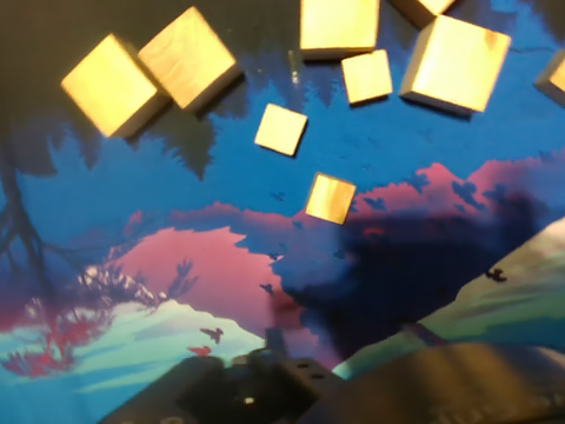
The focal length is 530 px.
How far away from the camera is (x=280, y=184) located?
1.376ft

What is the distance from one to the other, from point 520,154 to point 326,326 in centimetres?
19.7

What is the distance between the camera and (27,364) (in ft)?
1.484

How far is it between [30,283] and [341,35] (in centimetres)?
32.0

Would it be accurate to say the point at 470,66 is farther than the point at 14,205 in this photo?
No

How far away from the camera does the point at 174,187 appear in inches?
16.67

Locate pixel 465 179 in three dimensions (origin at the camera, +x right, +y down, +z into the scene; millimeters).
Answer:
(138, -24, 412)

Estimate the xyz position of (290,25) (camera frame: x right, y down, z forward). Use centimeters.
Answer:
(0.6, -14.0, 40.1)

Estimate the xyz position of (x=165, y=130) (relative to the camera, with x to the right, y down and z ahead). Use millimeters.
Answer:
(-93, -65, 417)

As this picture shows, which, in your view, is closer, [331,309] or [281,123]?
[281,123]

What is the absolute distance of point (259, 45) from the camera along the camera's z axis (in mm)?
404

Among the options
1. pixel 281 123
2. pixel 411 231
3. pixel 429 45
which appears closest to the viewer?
pixel 429 45

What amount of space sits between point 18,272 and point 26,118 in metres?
0.129

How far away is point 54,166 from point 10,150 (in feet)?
0.129

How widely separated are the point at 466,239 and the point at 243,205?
0.175 meters

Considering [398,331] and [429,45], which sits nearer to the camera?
[429,45]

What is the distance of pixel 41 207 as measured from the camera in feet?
1.414

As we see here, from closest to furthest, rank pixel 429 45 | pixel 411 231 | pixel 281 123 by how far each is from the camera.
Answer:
pixel 429 45, pixel 281 123, pixel 411 231

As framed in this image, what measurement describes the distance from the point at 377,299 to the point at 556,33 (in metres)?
0.234

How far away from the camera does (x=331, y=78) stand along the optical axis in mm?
406

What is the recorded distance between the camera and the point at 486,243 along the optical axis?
0.419 meters

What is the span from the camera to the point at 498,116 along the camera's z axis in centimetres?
40.4

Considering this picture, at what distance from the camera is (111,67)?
364 mm
